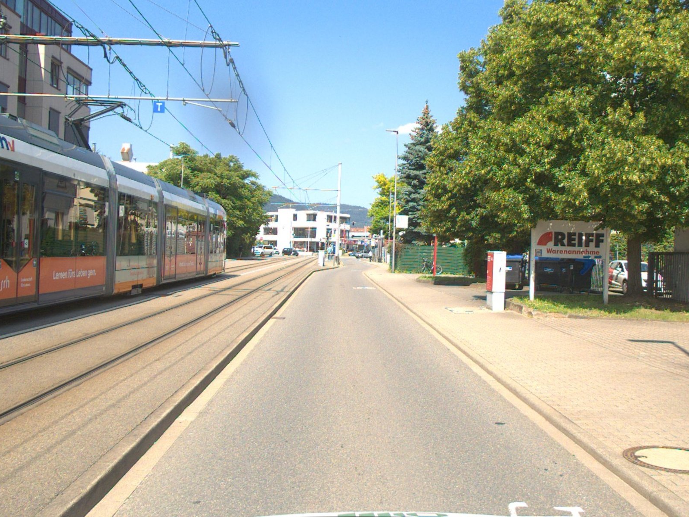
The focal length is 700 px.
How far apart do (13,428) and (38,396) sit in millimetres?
1334

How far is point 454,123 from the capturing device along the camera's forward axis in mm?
32031

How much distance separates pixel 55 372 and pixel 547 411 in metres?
5.12

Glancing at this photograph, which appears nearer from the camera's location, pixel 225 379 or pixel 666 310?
pixel 225 379

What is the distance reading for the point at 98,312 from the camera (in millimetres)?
14051

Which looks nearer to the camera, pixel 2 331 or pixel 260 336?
pixel 2 331

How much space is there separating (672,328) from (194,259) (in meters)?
16.8

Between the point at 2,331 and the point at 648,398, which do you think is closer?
the point at 648,398

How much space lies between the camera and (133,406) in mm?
6142

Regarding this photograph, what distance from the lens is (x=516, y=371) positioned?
355 inches

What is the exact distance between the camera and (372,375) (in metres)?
8.76

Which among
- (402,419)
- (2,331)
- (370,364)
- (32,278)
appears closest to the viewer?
(402,419)

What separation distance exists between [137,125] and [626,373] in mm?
17780

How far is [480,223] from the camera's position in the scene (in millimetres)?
29929

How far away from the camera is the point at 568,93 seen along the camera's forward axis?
55.7ft

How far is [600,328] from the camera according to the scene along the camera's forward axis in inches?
559

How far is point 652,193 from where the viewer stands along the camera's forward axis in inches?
623

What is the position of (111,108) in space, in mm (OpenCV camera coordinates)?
(-6327, -3882, 18981)

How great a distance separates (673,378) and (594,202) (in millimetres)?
8579

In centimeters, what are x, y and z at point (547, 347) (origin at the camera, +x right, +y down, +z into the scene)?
(330, 138, 1122)

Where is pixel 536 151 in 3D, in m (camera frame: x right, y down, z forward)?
(4.90, -2.59, 17.63)

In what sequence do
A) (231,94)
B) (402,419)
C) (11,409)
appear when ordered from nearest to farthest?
(11,409) < (402,419) < (231,94)

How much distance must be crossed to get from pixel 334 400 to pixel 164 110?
545 inches
